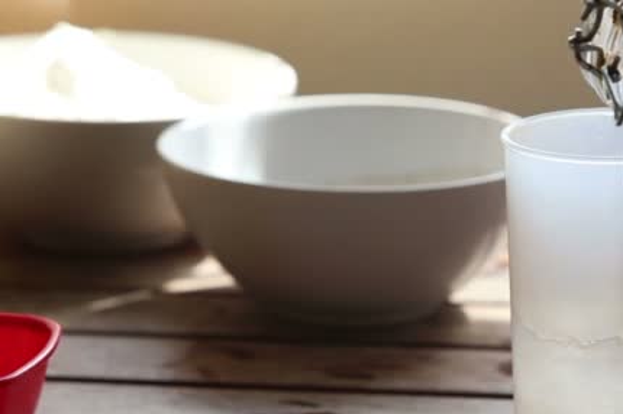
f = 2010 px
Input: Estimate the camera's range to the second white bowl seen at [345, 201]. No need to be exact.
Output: 900 mm
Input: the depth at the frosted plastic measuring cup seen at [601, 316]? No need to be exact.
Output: 765 mm
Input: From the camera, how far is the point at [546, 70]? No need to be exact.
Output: 1234 mm
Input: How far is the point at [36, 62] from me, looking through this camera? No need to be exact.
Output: 1087 mm
